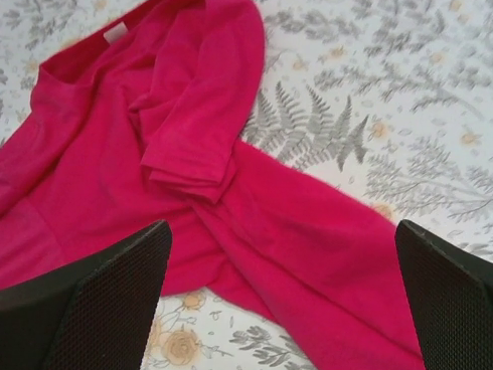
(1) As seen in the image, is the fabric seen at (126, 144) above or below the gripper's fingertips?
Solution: Above
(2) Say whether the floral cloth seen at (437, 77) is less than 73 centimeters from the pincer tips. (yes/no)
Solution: Yes
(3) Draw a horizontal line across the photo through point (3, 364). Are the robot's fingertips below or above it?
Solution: Above
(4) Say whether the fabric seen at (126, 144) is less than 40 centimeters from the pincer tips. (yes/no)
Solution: Yes
